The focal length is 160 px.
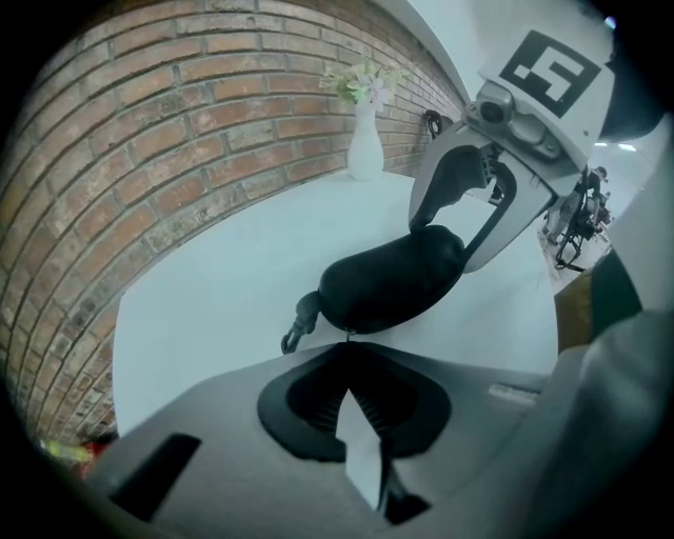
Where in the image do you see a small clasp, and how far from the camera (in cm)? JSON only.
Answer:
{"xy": [299, 324], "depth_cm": 12.5}

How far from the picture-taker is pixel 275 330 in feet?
0.476

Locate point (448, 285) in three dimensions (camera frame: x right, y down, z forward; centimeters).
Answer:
(8.7, 1.6, 11.6)

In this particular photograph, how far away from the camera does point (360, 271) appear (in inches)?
5.05

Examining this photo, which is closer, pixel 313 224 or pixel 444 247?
pixel 444 247

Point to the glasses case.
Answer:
[390, 279]

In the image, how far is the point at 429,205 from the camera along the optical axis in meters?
0.134

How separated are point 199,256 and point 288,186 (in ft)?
0.947

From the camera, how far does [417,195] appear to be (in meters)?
0.136

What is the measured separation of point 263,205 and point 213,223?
12.7 cm

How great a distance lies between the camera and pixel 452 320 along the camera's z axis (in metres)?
0.139

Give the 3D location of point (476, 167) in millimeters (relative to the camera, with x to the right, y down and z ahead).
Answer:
(129, -95, 109)

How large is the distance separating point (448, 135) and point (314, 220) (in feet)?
0.766

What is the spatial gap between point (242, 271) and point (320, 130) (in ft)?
1.472

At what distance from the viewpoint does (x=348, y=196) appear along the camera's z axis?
0.348 m

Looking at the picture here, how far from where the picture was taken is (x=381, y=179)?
1.405ft

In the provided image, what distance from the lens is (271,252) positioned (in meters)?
0.227

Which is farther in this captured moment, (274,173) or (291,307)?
(274,173)

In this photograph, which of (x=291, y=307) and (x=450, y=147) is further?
(x=291, y=307)
